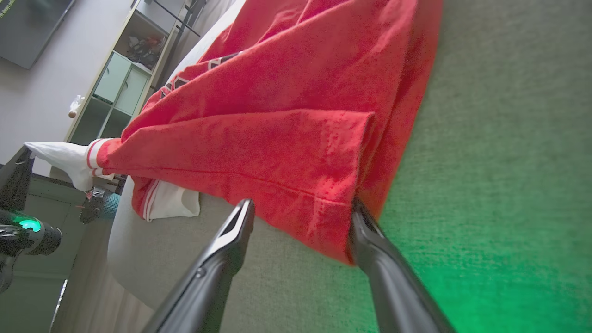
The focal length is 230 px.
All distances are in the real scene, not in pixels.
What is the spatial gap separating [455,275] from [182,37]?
311.5 centimetres

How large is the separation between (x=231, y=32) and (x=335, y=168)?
0.595 feet

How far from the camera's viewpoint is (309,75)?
4.68 inches

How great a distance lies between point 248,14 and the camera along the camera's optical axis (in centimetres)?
19.5

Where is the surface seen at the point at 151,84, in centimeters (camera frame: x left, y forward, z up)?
(128.6, 200.0, 89.5)

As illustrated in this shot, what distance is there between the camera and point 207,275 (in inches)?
2.74

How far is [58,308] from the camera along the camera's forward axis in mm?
2442

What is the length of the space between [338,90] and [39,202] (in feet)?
11.631

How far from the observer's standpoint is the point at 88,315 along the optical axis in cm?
166.6

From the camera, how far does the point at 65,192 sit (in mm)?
2431

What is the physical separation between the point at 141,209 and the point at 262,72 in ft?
0.819

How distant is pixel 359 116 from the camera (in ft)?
0.322

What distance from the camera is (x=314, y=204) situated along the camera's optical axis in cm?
11.1

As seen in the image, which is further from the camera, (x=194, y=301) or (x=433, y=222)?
(x=433, y=222)

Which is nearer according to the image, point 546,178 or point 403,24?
point 546,178

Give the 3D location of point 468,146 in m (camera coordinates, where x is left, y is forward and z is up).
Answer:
(-0.062, 0.081, 0.014)

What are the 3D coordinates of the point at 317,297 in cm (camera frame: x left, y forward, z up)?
(-1.1, 11.3, -5.6)

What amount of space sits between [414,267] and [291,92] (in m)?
0.104

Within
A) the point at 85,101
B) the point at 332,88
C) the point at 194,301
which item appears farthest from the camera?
the point at 85,101

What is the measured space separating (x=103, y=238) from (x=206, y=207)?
2516 millimetres

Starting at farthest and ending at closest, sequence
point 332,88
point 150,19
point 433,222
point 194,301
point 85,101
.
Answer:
point 150,19
point 85,101
point 332,88
point 433,222
point 194,301

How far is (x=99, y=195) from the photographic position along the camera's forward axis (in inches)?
63.98

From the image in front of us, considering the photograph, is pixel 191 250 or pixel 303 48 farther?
pixel 191 250
